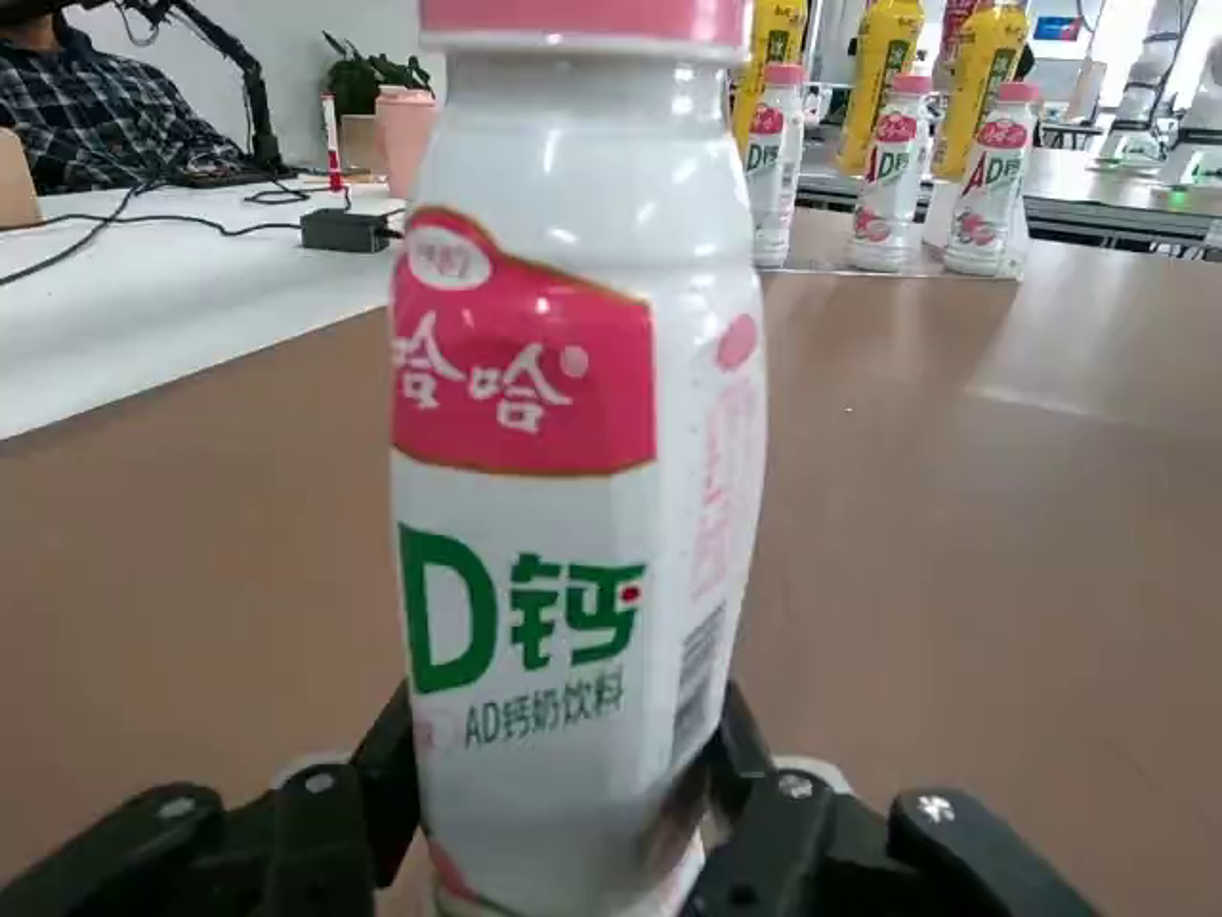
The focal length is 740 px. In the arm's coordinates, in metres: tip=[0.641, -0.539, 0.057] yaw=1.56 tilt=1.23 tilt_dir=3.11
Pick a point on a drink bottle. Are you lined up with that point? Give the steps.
Drink bottle: pixel (575, 480)
Going straight down, the gripper lands at: (568, 881)
Offset right in the picture ≈ 0.000 m
Offset up in the picture ≈ -0.045 m (measured parallel to the ground, though from here the point appears above the landing spot)
Picture right, in the arm's axes = (cos(yaw), sin(yaw)) = (cos(1.56), sin(1.56)) = (0.011, 1.000)
Picture up, in the arm's axes = (-sin(yaw), cos(yaw)) = (-1.000, 0.011)
Move = offset right × picture right + offset up × picture up = 0.000 × (0.011, 1.000) + (-0.045) × (-1.000, 0.011) = (0.045, 0.000) m
New position = tip + move = (0.641, -0.539) + (0.045, 0.000) = (0.686, -0.539) m
Length of the move = √(0.045² + 0.000²) = 0.045 m
Lined up (within 0.02 m)? 0.045 ≥ 0.02, so no
